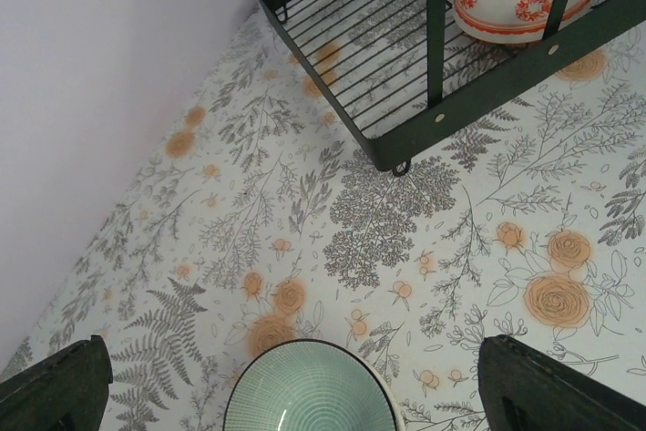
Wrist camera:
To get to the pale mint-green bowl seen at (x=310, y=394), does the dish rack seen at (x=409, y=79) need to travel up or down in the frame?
down

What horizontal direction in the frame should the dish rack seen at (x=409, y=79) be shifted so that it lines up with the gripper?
left

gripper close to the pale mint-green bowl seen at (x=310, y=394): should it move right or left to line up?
right

